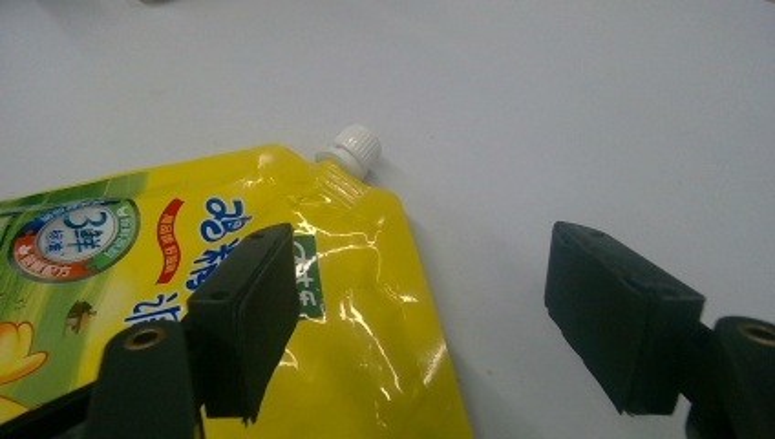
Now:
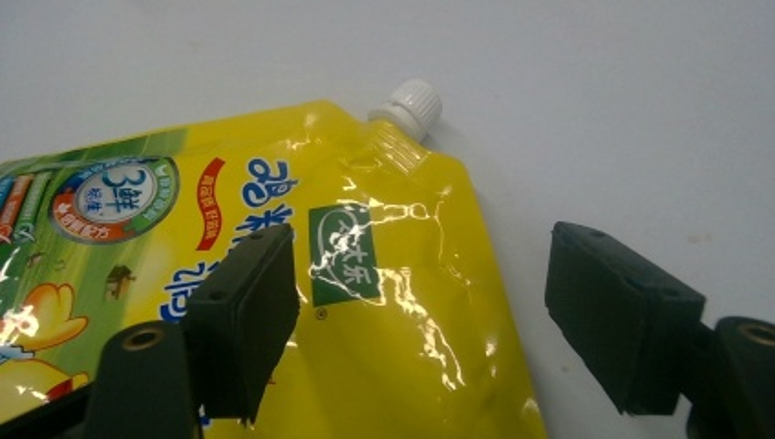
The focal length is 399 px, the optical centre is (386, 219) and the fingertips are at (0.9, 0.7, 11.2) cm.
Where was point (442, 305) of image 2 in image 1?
[380, 321]
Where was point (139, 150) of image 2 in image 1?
[101, 193]
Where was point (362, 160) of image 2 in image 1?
[310, 196]
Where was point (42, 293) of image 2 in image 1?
[3, 331]
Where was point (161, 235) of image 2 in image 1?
[122, 271]
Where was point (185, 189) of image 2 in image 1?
[145, 228]
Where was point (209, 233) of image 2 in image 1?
[168, 267]
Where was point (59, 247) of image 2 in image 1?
[19, 287]
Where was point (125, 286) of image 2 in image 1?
[85, 320]
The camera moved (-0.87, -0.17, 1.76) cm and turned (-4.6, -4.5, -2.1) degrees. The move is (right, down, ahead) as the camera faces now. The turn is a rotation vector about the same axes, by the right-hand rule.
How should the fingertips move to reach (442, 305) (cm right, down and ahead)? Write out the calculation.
Same point in image 1: (380, 321)
Lens distortion: small
Without the rotation = (380, 321) rotated by (4.6, 4.5, 2.1) degrees = (408, 288)
Disparity in x = 408 - 442 = -34 px
Pixels from centre = 408 - 386 = 22 px
Depth = (focal length · move right - pixels from centre · move ahead) / disparity = (399 · (-0.87) - 22 · 1.76) / (-34) = (-347.13 - 38.72) / (-34) = -385.85 / (-34) = 11.3 cm
Right of the camera = (x - centre x) · depth / focal length = (442 - 386) · 11.3 / 399 = 1.6 cm
Down from the camera = (y - centre y) · depth / focal length = (305 - 219) · 11.3 / 399 = 2.4 cm
From the fingertips = (right, down, depth) - fingertips = (1.6, 2.4, 11.3) - (0.9, 0.7, 11.2) = (0.7, 1.7, 0.1) cm
Would closing now pinch that exact spot? maybe
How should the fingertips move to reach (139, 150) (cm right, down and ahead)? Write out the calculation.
Same point in image 1: (101, 193)
Lens distortion: small
Without the rotation = (101, 193) rotated by (4.6, 4.5, 2.1) degrees = (145, 153)
Disparity in x = 145 - 139 = 6 px, too small to triangulate
Depth by eye ≈ 15.6 cm
Right of the camera = (x - centre x) · depth / focal length = (139 - 386) · 15.6 / 399 = -9.7 cm
Down from the camera = (y - centre y) · depth / focal length = (150 - 219) · 15.6 / 399 = -2.7 cm
From the fingertips = (right, down, depth) - fingertips = (-9.7, -2.7, 15.6) - (0.9, 0.7, 11.2) = (-10.6, -3.4, 4.4) cm
Would closing now pinch that exact spot? no
